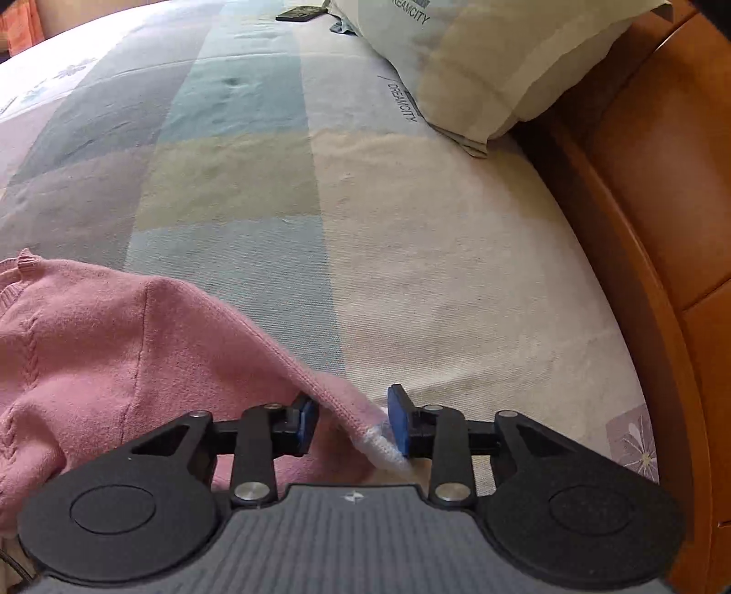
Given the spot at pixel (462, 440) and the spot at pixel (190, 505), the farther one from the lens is the spot at pixel (462, 440).
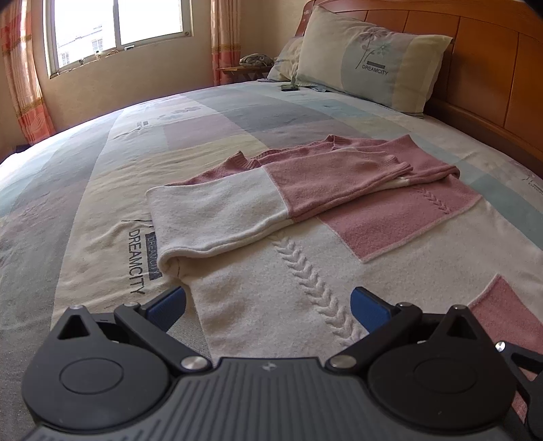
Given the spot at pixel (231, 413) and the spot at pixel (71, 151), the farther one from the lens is the spot at pixel (71, 151).
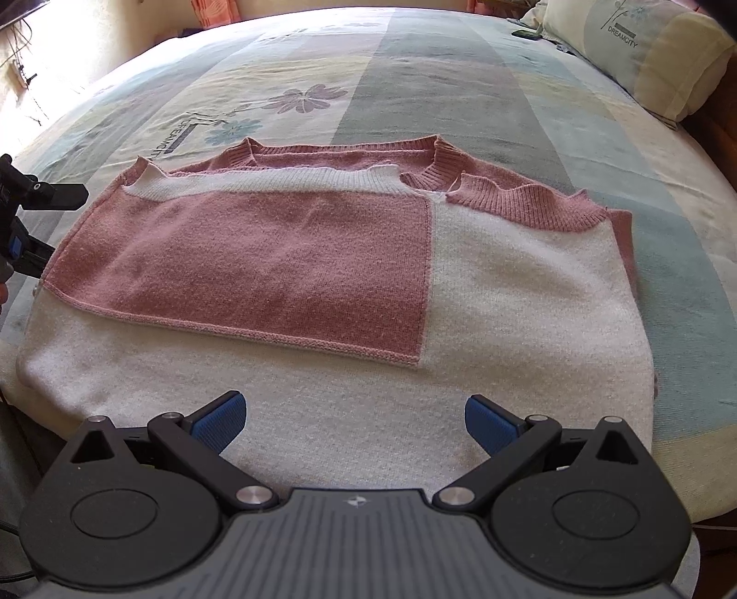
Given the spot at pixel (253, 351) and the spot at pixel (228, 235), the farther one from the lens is the spot at pixel (228, 235).
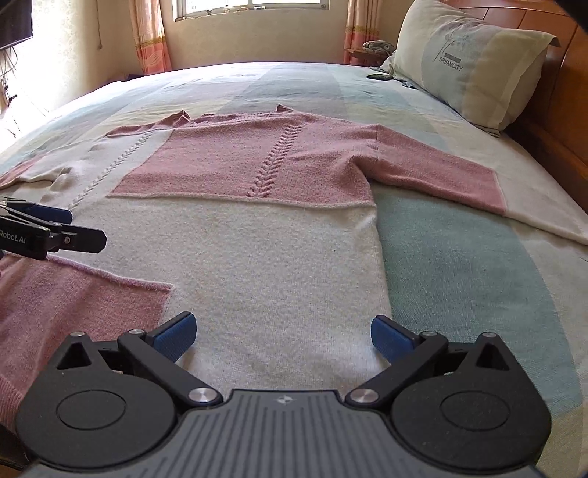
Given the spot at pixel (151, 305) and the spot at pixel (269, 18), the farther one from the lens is the spot at pixel (269, 18).
